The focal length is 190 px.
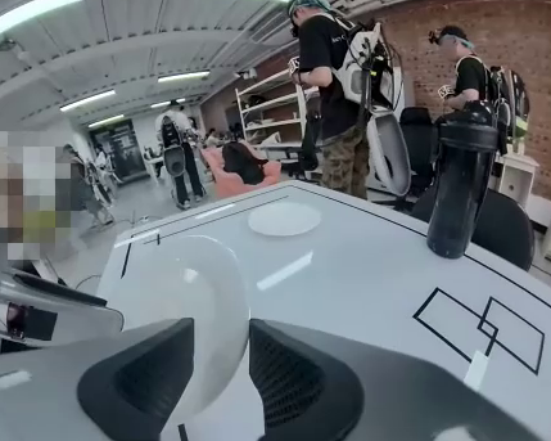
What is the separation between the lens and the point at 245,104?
161.20 inches

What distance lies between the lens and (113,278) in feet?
0.88

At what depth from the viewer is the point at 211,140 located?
5.15 meters

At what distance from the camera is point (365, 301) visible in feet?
0.71

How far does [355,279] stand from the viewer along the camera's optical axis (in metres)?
0.25

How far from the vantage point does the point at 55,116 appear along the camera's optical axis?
250.2 cm

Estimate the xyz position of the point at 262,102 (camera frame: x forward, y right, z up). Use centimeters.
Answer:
(400.0, -17.8, 263.2)

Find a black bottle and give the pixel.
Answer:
(460, 185)

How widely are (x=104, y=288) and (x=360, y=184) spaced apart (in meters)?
1.37

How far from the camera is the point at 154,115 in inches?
170.46

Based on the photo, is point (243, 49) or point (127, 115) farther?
point (127, 115)

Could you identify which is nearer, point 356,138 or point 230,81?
point 356,138

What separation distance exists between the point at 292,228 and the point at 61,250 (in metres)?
3.77

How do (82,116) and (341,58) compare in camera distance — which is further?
(82,116)

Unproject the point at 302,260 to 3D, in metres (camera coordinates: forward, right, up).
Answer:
(0.296, 0.041, -0.059)

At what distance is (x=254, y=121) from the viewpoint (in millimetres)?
4331

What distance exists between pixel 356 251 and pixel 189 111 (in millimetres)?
6259

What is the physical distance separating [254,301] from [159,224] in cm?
38.0
